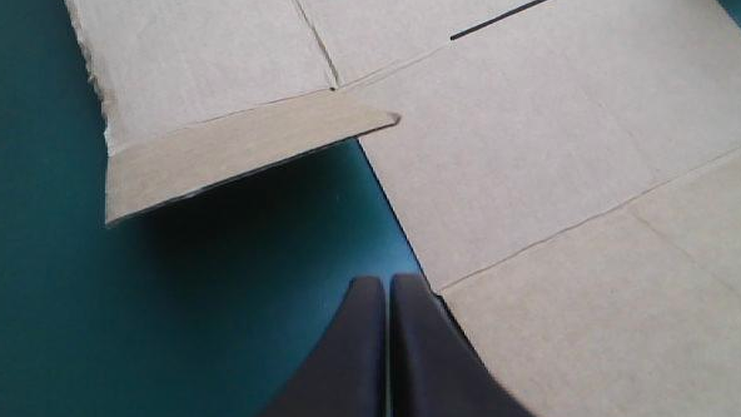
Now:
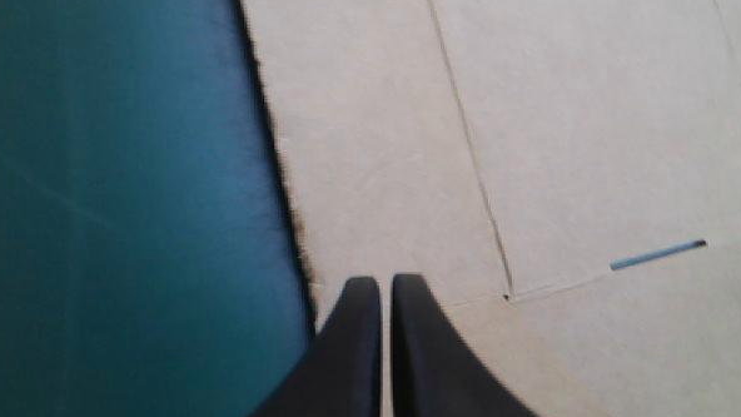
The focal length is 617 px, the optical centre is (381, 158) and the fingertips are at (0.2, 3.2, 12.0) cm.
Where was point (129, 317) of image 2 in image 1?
out of view
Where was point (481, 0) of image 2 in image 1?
out of view
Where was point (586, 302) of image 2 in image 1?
[425, 74]
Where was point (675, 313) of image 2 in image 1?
[538, 64]
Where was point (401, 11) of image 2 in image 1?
out of view
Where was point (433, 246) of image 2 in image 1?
[240, 54]
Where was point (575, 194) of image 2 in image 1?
out of view
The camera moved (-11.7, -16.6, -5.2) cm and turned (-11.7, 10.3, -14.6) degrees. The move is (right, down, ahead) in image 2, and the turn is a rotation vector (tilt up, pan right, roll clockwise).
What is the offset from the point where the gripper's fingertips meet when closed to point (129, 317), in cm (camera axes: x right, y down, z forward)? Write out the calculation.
Match in image 1: out of view, so can't triangulate
Estimated depth ~ 26.4 cm
Right of the camera = (x - centre x) * depth / focal length = (129 - 381) * 26.4 / 617 = -10.8 cm
Down from the camera = (y - centre y) * depth / focal length = (317 - 158) * 26.4 / 617 = 6.8 cm
Offset = (right, down, depth) - fingertips = (-10.8, 6.8, 26.4) - (0.2, 3.2, 12.0) = (-11.0, 3.6, 14.4) cm
Between the fingers? no
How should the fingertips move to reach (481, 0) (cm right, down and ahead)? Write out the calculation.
Match in image 1: out of view, so can't triangulate
Estimated depth ~ 33.6 cm
Right of the camera = (x - centre x) * depth / focal length = (481 - 381) * 33.6 / 617 = 5.4 cm
Down from the camera = (y - centre y) * depth / focal length = (0 - 158) * 33.6 / 617 = -8.6 cm
Offset = (right, down, depth) - fingertips = (5.4, -8.6, 33.6) - (0.2, 3.2, 12.0) = (5.2, -11.8, 21.6) cm
Between the fingers? no
